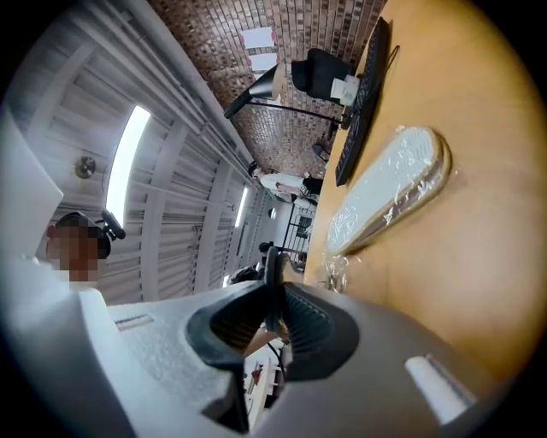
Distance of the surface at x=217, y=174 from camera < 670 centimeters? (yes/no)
yes
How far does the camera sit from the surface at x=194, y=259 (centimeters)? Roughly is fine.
300 centimeters.
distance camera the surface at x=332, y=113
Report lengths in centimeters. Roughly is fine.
Its depth is about 138 centimeters.
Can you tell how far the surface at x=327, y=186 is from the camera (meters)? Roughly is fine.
That's 0.58 meters.
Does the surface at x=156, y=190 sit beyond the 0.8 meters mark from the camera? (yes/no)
yes
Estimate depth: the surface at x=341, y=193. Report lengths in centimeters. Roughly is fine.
36 centimeters from the camera.
